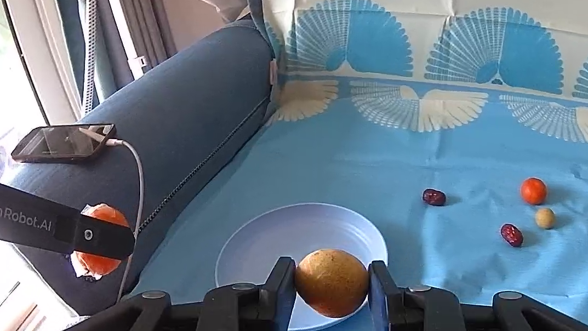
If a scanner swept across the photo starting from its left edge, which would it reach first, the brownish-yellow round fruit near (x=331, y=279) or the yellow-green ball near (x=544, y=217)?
the brownish-yellow round fruit

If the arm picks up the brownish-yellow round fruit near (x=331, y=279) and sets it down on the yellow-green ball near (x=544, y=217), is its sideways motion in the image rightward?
yes

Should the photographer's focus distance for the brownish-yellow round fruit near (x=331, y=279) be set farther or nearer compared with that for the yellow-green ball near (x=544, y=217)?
nearer

